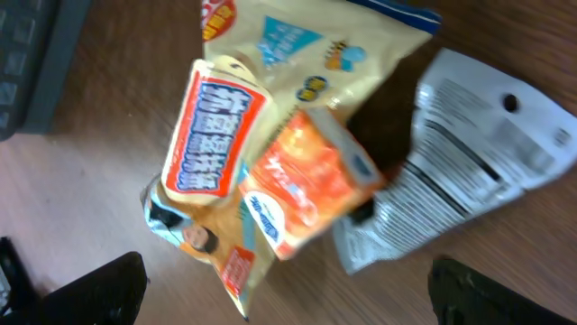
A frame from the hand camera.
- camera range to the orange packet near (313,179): 14.2 centimeters
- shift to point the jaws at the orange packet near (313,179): right by 1.3 centimeters / up by 0.4 centimeters
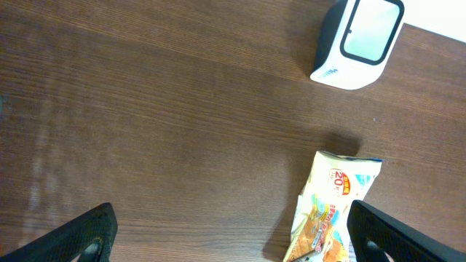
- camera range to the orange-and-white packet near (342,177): 35.7 centimeters
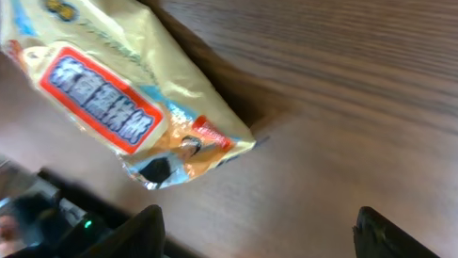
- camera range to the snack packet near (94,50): 21.3 centimeters
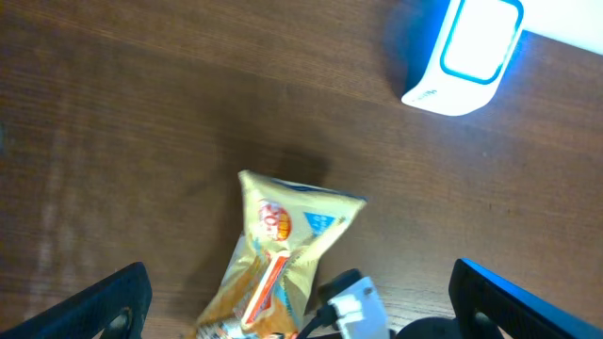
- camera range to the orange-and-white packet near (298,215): 27.1 centimeters
